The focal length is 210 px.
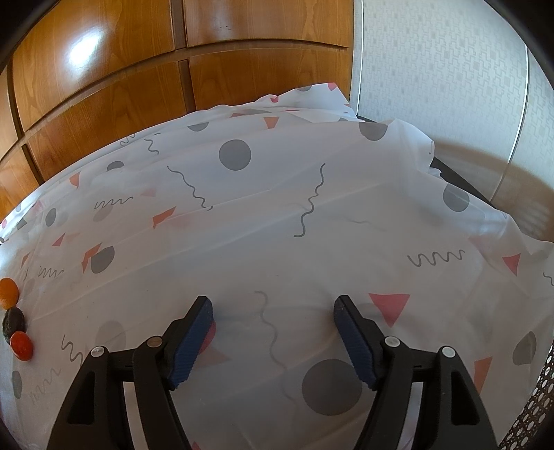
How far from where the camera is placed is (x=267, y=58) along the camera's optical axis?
305 mm

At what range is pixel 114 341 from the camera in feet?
0.324

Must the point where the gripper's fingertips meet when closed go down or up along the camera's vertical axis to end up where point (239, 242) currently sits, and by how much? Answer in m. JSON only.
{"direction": "up", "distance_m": 0.036}

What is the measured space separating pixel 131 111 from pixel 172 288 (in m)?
0.363

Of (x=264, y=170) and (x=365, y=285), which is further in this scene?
(x=264, y=170)

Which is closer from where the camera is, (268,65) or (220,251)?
(220,251)

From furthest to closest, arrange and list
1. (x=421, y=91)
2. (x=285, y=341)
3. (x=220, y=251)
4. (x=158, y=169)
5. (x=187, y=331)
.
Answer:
(x=421, y=91) > (x=158, y=169) > (x=220, y=251) > (x=285, y=341) > (x=187, y=331)

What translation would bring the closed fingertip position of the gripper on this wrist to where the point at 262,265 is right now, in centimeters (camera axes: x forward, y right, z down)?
(0.8, -0.7, -2.1)

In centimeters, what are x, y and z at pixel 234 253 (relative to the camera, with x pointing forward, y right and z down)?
(14.4, -2.6, 0.8)

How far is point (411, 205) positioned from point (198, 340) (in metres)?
0.205

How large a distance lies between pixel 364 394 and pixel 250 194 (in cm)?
17.3

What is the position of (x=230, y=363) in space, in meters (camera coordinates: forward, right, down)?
(0.096, -0.022, 0.063)

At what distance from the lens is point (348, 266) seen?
134 mm

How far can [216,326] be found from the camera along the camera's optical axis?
110mm

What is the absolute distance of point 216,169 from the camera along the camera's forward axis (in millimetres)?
193

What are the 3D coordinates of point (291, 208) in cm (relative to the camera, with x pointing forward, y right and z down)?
(17.0, 1.5, -2.6)

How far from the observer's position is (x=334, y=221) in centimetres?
16.0

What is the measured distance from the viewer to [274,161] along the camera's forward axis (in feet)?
0.610

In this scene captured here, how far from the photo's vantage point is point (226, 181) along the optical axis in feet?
0.641

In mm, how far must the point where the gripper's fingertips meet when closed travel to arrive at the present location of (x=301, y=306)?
20

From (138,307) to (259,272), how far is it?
8.6 centimetres

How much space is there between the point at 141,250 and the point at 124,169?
15.4cm

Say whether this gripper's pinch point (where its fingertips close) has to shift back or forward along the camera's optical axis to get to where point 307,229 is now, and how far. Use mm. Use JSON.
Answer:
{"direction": "forward", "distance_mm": 26}

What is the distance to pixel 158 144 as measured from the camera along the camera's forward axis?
23.5cm

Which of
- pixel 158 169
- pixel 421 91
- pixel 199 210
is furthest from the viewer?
pixel 421 91

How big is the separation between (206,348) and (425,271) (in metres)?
0.153

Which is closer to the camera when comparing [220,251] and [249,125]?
[220,251]
